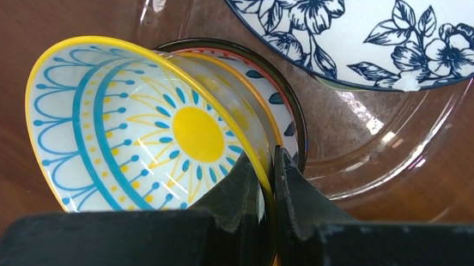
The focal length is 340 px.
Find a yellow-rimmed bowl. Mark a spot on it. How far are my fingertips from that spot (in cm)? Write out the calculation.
Where the fingertips would meet: pixel (267, 153), depth: about 14.9 cm
Yellow-rimmed bowl: pixel (129, 133), depth: about 17.5 cm
Forward = object depth - fingertip depth = 17.5 - 14.9 = 2.6 cm
Right of the fingertips: about -7.2 cm
Down from the fingertips: about -0.7 cm
Straight-line distance = sqrt(forward^2 + right^2 + down^2) = sqrt(2.6^2 + (-7.2)^2 + (-0.7)^2) = 7.7 cm
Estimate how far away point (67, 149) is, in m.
0.161
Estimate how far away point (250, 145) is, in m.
0.117
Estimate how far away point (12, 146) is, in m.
0.283
